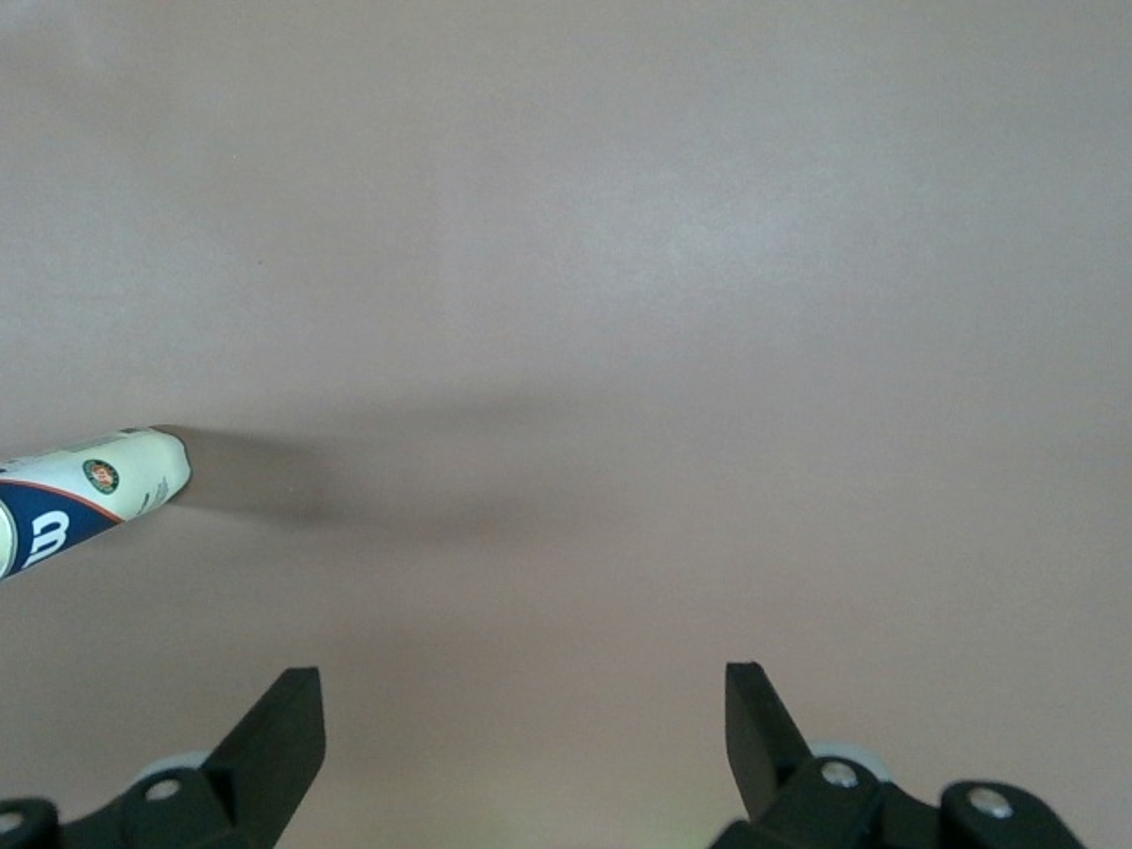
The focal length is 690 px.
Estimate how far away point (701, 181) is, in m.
0.567
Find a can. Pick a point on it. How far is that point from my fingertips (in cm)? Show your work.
Where the fingertips would meet: pixel (525, 676), depth ≈ 16.4 cm
Can: pixel (89, 496), depth ≈ 48.7 cm
Ahead = object depth - fingertip depth = 48.7 - 16.4 = 32.3 cm
Right of the fingertips ≈ -33.4 cm
Down from the fingertips ≈ -1.0 cm
Total distance = sqrt(ahead^2 + right^2 + down^2) = sqrt(32.3^2 + (-33.4)^2 + (-1.0)^2) = 46.5 cm
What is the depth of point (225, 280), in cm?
58.9
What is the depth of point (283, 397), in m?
0.607
